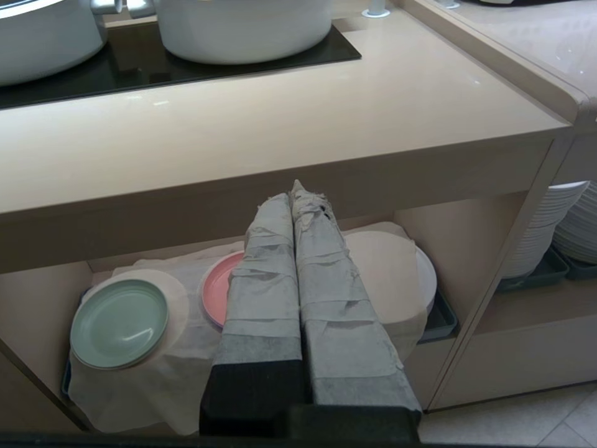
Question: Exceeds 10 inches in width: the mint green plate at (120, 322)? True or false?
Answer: False.

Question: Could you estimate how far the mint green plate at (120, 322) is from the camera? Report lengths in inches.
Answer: 30.9

